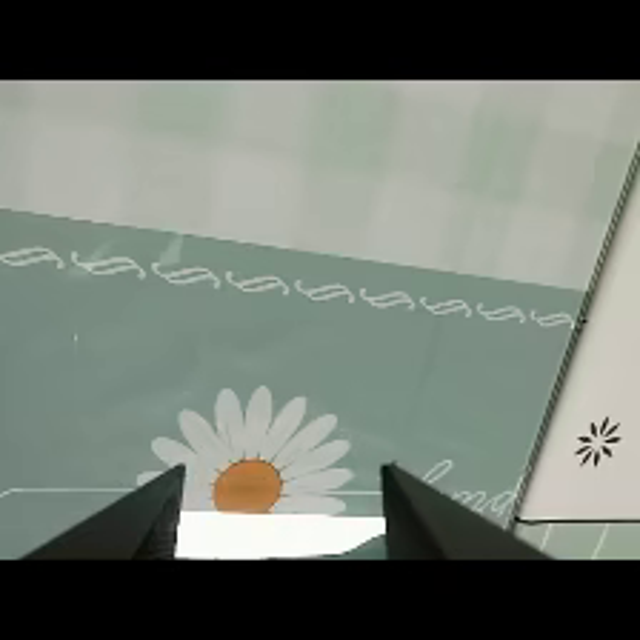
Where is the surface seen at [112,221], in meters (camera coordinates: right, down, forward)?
(-0.074, -0.061, 0.293)

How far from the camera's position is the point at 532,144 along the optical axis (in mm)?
336

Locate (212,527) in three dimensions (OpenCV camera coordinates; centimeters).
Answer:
(-3.6, 9.5, 36.5)

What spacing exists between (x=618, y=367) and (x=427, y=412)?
0.423ft

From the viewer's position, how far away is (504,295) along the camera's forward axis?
0.366 metres

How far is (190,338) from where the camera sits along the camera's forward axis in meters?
0.323

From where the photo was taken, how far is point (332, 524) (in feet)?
1.275

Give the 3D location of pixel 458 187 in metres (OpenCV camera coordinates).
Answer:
(0.092, -0.087, 0.334)

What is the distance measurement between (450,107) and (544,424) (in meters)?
0.202

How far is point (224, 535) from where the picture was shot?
1.213 feet

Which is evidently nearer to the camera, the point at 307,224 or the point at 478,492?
the point at 307,224

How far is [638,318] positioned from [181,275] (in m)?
0.277

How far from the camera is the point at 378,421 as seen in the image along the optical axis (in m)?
0.372

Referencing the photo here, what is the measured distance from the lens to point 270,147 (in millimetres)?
300

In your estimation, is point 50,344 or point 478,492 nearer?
point 50,344

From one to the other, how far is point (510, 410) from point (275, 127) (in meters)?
0.219

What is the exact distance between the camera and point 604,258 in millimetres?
375

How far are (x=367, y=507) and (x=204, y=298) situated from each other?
16.5cm

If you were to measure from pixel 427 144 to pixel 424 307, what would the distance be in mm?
84

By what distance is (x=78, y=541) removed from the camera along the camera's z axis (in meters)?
0.138
